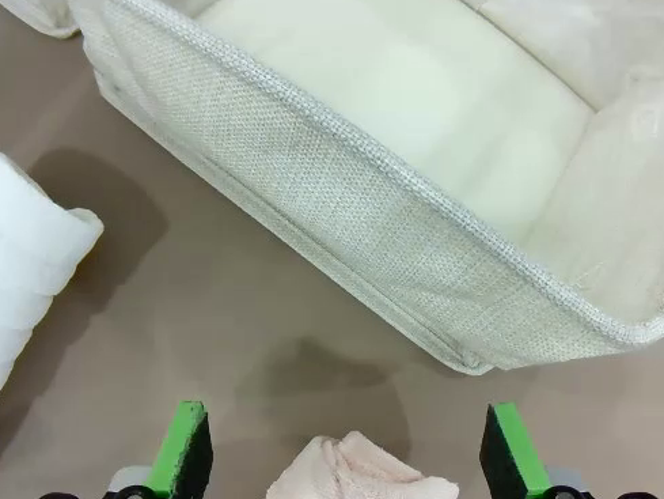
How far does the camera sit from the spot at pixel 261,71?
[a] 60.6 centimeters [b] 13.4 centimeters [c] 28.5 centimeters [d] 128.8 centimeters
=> b
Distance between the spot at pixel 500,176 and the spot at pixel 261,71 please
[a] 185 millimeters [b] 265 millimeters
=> a
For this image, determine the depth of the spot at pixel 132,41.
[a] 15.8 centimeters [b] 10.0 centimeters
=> a
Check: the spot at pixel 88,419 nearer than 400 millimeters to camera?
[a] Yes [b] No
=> a
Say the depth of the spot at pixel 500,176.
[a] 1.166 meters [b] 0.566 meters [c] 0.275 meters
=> c
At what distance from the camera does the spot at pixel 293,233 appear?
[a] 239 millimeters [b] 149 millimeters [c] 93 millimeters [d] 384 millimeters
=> a
